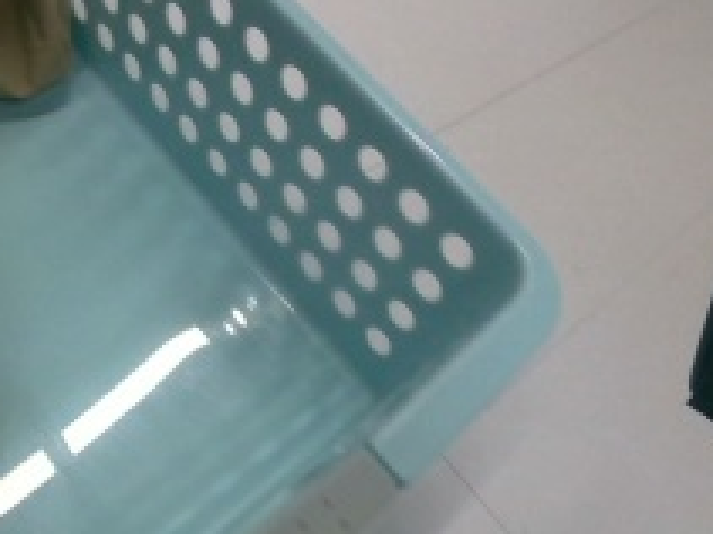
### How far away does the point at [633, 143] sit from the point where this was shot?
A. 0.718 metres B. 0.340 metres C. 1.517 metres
B.

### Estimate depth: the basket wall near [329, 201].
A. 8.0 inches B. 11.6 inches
A.

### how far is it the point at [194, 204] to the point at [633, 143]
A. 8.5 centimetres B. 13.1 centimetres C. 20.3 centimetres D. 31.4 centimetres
C.

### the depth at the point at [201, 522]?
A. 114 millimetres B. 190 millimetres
B.

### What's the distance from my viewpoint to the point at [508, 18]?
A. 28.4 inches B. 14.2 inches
B.

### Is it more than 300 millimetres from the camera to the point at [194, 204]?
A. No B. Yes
A.

